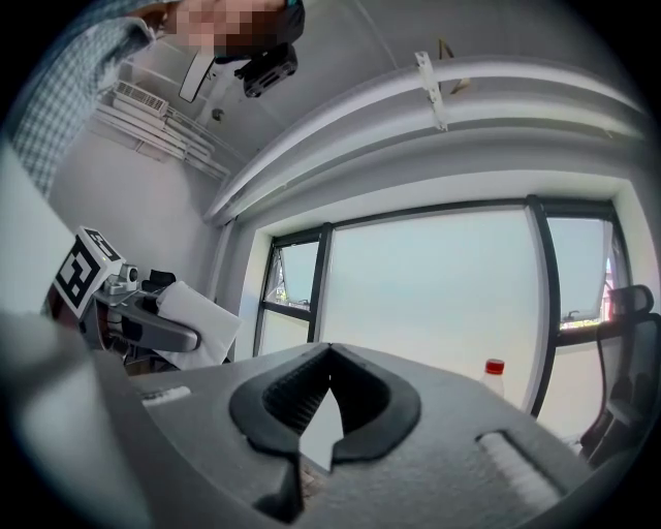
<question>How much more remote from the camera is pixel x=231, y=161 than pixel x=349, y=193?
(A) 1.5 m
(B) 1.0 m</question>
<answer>B</answer>
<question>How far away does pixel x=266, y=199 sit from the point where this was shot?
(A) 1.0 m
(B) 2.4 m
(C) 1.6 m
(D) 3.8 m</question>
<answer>C</answer>
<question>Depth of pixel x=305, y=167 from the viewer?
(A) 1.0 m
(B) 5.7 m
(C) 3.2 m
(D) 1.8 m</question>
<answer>A</answer>
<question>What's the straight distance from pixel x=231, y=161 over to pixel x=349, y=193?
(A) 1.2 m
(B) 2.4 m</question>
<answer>B</answer>
